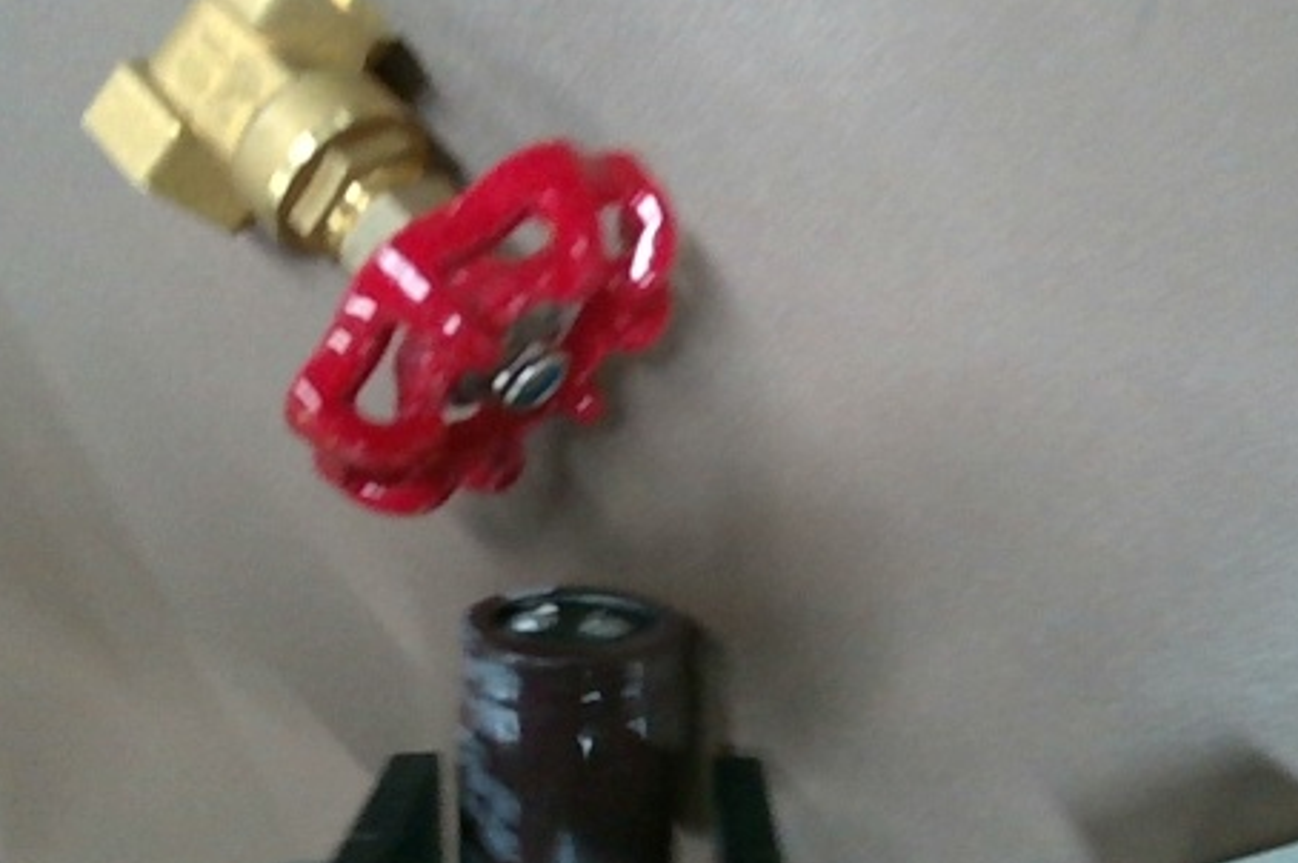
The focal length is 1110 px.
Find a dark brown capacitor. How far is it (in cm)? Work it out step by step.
Position in the image: (578, 670)
Edges: (461, 835), (669, 845)
Size in pixels = sqrt((669 - 461)^2 + (845 - 835)^2) = 208 px
True size ≈ 2.7 cm
Distance from the camera = focal length * true size / size in pixels = 1110 * 2.7 / 208 = 14.4 cm
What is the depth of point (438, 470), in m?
0.129
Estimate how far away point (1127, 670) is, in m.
0.150
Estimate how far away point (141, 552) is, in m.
0.174
